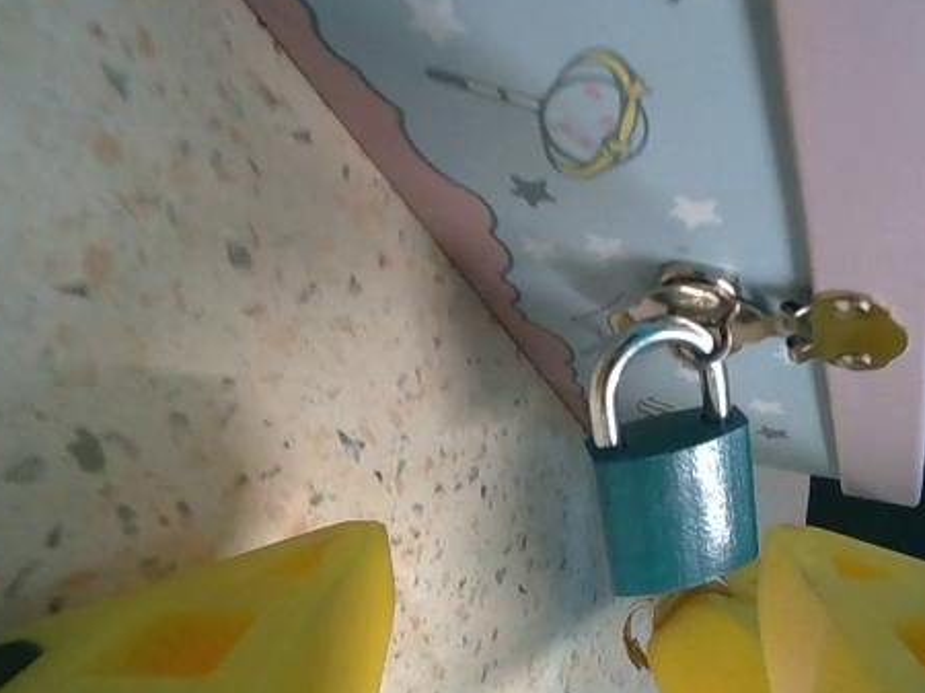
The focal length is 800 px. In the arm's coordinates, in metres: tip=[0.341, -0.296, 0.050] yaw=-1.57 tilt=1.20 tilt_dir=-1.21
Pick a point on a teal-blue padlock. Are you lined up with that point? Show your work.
Teal-blue padlock: pixel (675, 476)
Going straight down, the gripper lands at: (313, 508)
Error right in the picture ≈ 0.029 m
Error up in the picture ≈ 0.001 m
Picture right, in the arm's axes = (cos(yaw), sin(yaw)) = (cos(-1.57), sin(-1.57)) = (0.001, -1.000)
Picture up, in the arm's axes = (-sin(yaw), cos(yaw)) = (1.000, 0.001)
Move = error right * picture right + error up * picture up = 0.029 * (0.001, -1.000) + 0.001 * (1.000, 0.001) = (0.001, -0.029) m
Target = tip + move = (0.341, -0.296) + (0.001, -0.029) = (0.342, -0.325) m
Length of the move = sqrt(0.001^2 + (-0.029)^2) = 0.029 m
Lined up (within 0.02 m)? 0.029 >= 0.02, so no
